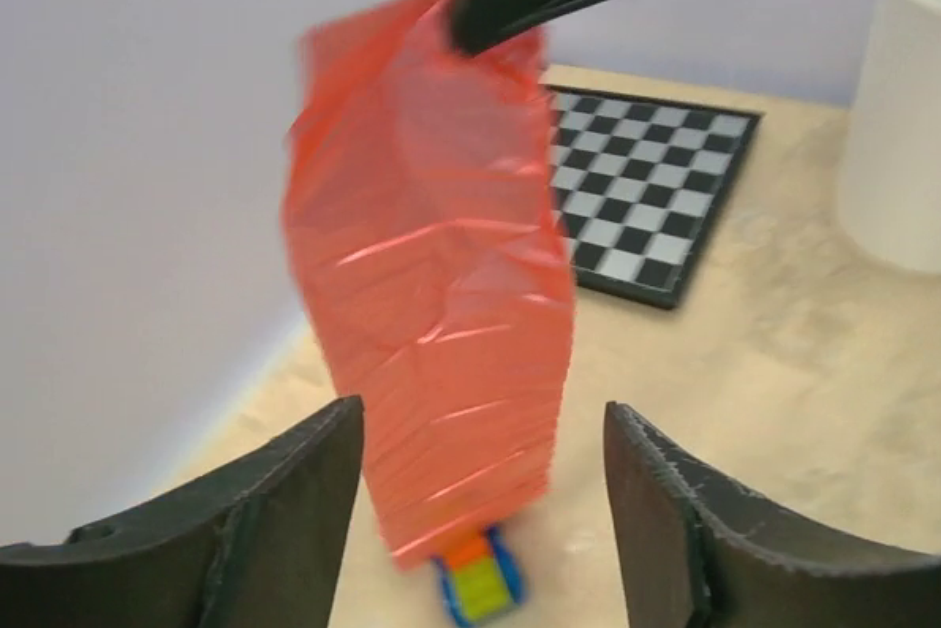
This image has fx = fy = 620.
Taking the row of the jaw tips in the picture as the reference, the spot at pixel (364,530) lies below it.
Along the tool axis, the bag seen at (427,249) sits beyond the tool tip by 9.1 centimeters.
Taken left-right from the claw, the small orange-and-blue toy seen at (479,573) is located 1.6 centimeters left.
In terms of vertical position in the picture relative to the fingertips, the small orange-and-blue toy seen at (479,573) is further down.
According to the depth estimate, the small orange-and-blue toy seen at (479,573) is 42.6 centimeters from the camera.
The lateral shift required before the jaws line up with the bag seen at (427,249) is 2.4 centimeters left.
